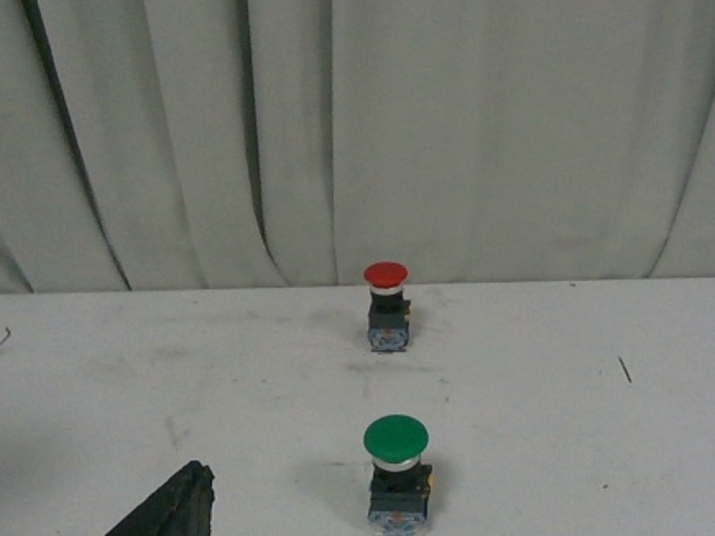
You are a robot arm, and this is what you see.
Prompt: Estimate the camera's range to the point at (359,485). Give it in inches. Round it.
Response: The depth of the point at (359,485) is 18 inches.

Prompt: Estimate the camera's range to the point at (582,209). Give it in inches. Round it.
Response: The depth of the point at (582,209) is 25 inches.

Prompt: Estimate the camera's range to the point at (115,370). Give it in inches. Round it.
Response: The depth of the point at (115,370) is 24 inches.

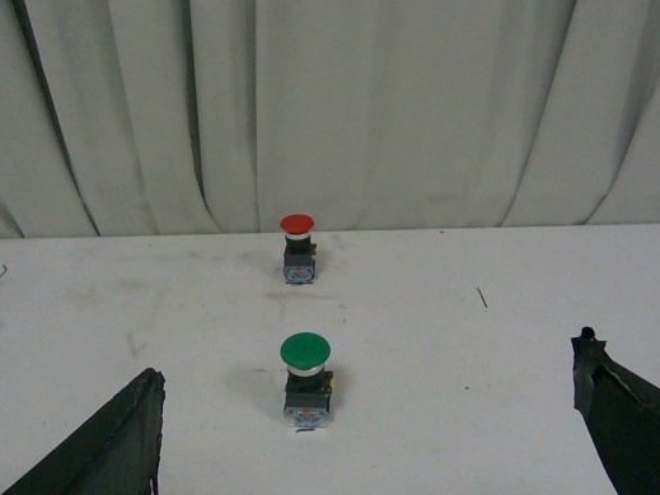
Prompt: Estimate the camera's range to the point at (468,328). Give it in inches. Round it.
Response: The depth of the point at (468,328) is 21 inches.

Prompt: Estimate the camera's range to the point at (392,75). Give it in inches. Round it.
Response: The depth of the point at (392,75) is 23 inches.

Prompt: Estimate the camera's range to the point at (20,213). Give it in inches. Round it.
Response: The depth of the point at (20,213) is 27 inches.

